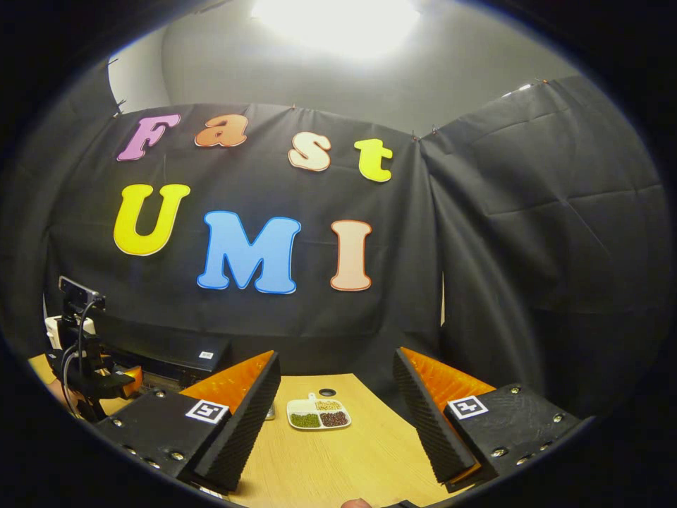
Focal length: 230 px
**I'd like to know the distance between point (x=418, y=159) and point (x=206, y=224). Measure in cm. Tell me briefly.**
It's about 105.2 cm.

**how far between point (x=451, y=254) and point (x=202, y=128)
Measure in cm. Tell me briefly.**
~127.2 cm

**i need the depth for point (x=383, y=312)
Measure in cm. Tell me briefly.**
It's roughly 85.7 cm from the lens.

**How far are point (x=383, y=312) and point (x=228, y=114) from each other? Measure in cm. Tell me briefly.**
Looks like 126.3 cm.

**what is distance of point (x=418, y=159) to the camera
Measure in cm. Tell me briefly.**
I'd estimate 104.8 cm.

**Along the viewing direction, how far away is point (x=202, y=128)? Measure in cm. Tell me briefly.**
Maybe 75.9 cm.

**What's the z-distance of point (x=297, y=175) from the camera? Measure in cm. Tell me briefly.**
84.8 cm from the camera.

